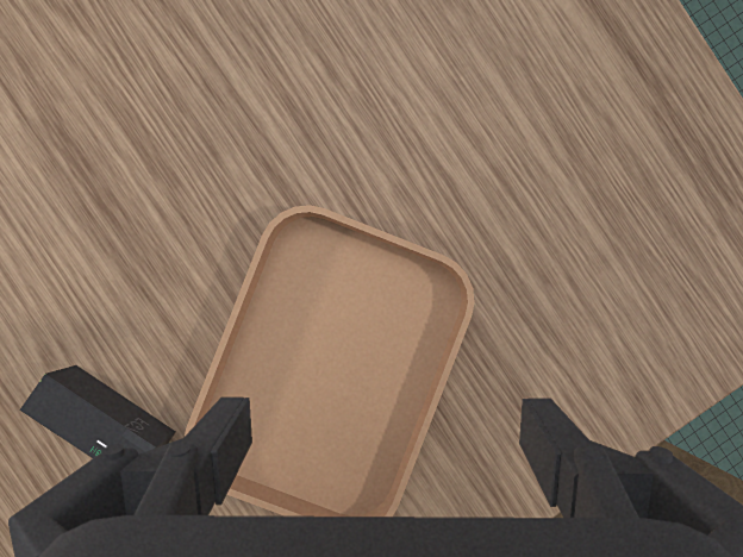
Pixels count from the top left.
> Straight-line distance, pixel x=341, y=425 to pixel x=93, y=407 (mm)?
148
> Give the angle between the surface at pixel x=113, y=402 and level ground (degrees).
90
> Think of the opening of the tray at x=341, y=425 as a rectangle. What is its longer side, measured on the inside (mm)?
176
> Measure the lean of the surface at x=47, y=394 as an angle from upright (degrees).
90
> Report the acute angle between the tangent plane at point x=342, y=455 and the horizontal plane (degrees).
0
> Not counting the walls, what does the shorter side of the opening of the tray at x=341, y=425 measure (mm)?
130
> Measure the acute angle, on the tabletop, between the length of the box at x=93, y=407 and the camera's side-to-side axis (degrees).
35
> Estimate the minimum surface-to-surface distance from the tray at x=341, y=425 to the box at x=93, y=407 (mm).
13
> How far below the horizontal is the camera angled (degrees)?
89
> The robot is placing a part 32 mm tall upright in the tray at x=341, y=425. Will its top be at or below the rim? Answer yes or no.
no
